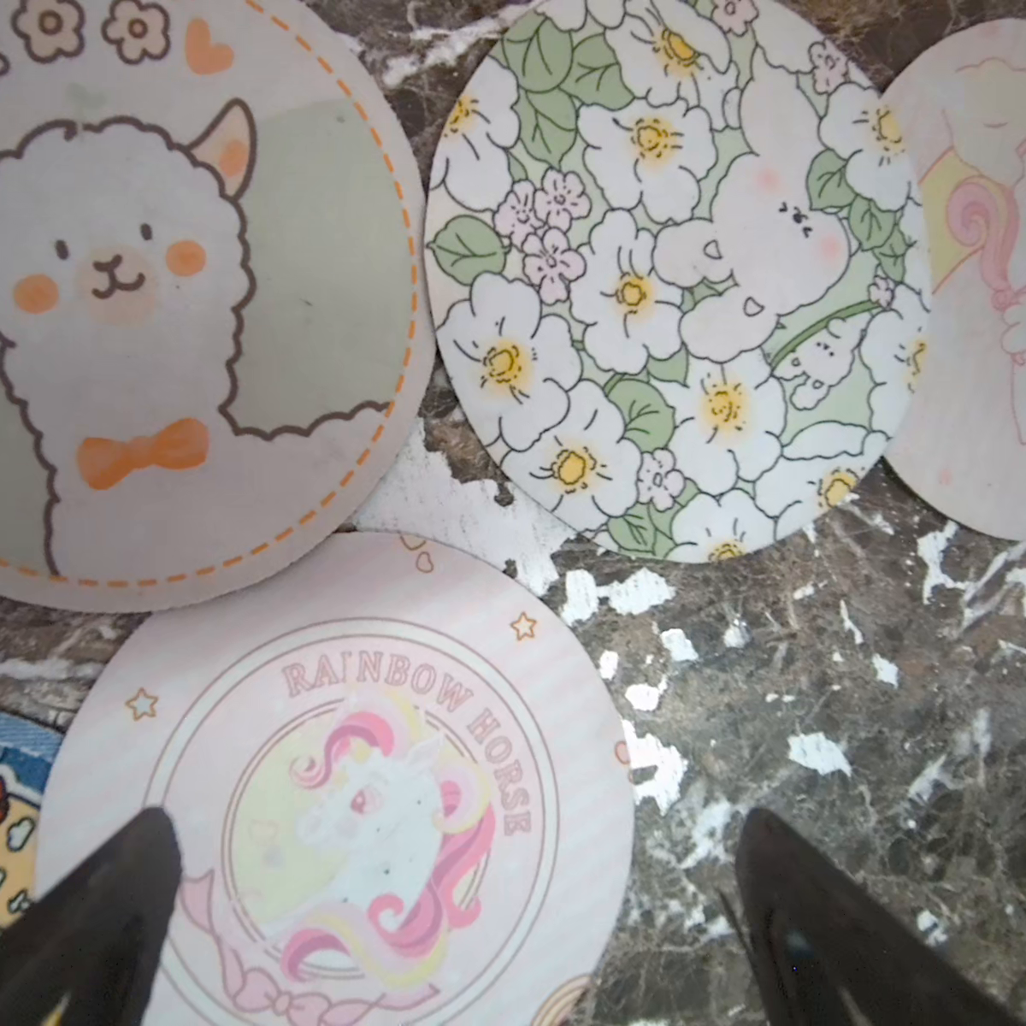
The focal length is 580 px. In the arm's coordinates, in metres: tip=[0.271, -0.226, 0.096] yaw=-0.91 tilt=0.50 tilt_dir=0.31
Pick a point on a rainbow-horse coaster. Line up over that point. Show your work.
Rainbow-horse coaster: pixel (361, 701)
Where the gripper would land: (409, 685)
Gap right in the image ~ -0.014 m
Gap up in the image ~ -0.004 m
Image right, in the arm's axes = (cos(yaw), sin(yaw)) = (cos(-0.91), sin(-0.91)) = (0.614, -0.790)
Image up, in the arm's axes = (-sin(yaw), cos(yaw)) = (0.790, 0.614)
Move = gap right * image right + gap up * image up = -0.014 * (0.614, -0.790) + (-0.004) * (0.790, 0.614) = (-0.012, 0.009) m
Target = tip + move = (0.271, -0.226) + (-0.012, 0.009) = (0.259, -0.217) m
Length of the move = sqrt((-0.012)**2 + 0.009**2) = 0.015 m
Lined up to begin with (within 0.02 m)? 0.015 < 0.02, so yes
